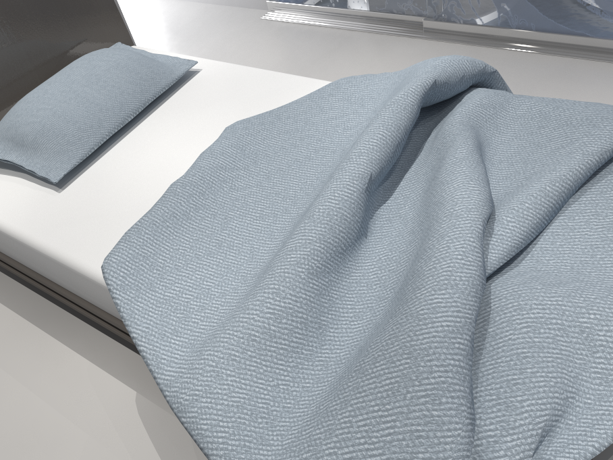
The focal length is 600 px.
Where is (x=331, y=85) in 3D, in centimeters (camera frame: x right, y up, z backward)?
(8, 46, -189)

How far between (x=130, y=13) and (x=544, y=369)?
3.75 meters

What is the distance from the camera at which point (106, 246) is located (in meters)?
1.59

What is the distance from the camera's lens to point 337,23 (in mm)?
3239

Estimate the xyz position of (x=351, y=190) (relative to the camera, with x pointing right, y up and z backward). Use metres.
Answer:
(0.10, 0.09, -1.33)

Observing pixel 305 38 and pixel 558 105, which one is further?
pixel 305 38

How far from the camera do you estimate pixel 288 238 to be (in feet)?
4.37

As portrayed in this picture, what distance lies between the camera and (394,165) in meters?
1.54

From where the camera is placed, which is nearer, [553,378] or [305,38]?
[553,378]

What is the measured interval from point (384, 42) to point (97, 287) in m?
2.03

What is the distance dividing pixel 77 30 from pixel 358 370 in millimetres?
1932

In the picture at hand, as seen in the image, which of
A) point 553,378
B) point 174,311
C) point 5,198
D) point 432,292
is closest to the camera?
point 553,378

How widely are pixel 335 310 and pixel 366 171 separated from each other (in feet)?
1.11

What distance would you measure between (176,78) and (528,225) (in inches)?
54.5

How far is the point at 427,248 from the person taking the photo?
1.17 metres

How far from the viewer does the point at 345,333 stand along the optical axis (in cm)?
119

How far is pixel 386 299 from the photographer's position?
1.21 metres

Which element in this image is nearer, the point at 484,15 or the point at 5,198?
the point at 5,198

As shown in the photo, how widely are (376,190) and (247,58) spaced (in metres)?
1.96

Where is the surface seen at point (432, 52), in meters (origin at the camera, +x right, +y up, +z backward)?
(0.59, 0.84, -2.83)

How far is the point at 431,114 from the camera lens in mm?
1669

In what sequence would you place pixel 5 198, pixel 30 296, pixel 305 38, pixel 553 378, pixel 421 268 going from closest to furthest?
1. pixel 553 378
2. pixel 421 268
3. pixel 5 198
4. pixel 30 296
5. pixel 305 38

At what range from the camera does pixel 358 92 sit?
1825 millimetres
